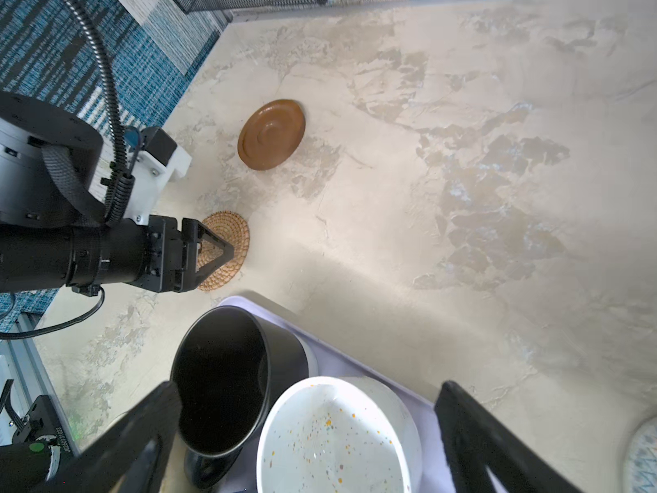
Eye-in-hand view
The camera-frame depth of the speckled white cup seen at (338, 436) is 9.5 inches.
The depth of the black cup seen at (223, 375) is 9.5 inches.
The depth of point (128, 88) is 20.9 inches.
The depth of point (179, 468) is 8.0 inches.
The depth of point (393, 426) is 6.0 inches.
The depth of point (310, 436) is 9.0 inches.
